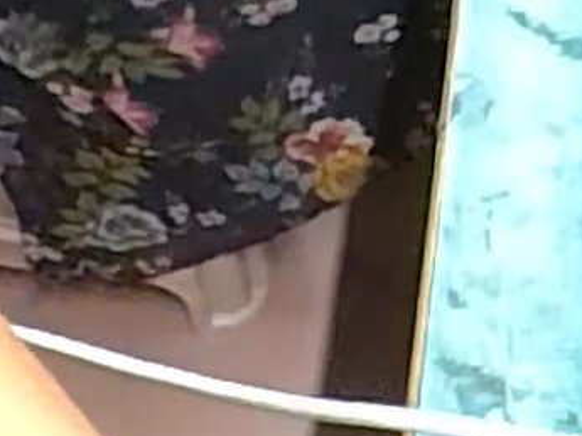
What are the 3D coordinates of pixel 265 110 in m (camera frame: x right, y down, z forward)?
(-0.020, -0.085, 1.004)

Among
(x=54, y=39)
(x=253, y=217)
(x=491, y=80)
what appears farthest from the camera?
(x=253, y=217)

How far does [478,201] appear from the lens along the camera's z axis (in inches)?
19.09

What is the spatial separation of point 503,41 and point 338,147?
53.1 centimetres

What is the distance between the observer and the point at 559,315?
1.496 ft

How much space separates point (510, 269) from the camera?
46.4 cm

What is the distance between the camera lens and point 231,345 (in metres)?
1.250

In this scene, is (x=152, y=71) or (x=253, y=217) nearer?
(x=152, y=71)

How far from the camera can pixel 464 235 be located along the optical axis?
0.476 m

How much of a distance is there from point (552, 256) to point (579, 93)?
0.080 m

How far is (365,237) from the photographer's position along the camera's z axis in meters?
1.149

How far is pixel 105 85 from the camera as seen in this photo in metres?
0.977

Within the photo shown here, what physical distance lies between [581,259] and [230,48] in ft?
1.705

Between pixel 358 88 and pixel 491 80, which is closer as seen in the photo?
pixel 491 80

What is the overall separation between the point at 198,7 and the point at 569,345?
51.4 cm

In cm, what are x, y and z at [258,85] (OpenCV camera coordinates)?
(-2.4, -10.3, 98.0)

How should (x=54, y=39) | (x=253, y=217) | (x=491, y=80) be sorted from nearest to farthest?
(x=491, y=80) → (x=54, y=39) → (x=253, y=217)

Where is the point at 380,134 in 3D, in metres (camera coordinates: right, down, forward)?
(0.074, -0.070, 1.043)

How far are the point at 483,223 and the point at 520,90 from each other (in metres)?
0.064

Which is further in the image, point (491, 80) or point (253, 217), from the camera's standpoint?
point (253, 217)

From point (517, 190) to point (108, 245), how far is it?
716 mm

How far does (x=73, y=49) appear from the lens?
943mm

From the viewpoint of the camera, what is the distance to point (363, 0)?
3.010 feet
